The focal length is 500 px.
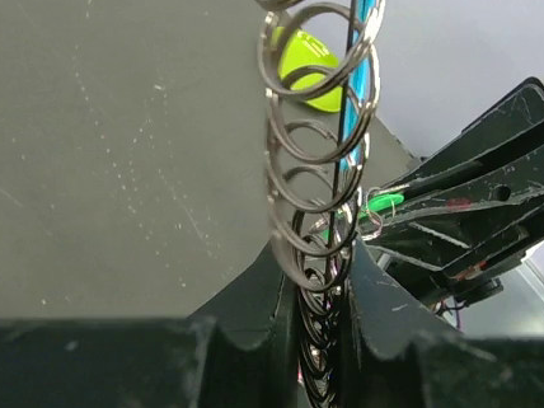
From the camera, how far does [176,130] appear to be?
52.6cm

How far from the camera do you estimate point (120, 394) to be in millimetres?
33

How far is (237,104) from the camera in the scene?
59.9cm

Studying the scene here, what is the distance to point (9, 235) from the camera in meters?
0.385

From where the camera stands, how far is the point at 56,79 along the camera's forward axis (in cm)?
47.4

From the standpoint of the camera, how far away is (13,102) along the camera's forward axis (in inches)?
17.22

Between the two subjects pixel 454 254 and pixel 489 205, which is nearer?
pixel 489 205

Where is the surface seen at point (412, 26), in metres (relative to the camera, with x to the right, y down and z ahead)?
(0.215, -0.273, 0.729)

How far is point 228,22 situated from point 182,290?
39.7 centimetres

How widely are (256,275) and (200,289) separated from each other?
1.183ft

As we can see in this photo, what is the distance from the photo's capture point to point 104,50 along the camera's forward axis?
0.524 meters

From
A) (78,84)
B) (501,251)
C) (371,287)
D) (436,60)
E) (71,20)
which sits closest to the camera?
(371,287)

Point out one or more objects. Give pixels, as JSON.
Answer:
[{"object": "rings", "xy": [319, 120]}]

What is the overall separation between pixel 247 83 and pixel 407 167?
0.287 metres

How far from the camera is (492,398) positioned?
3.0 cm

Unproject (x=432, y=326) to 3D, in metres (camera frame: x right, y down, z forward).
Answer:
(0.024, 0.018, 0.074)

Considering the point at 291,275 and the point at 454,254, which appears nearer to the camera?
the point at 291,275

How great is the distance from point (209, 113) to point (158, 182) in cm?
12.2
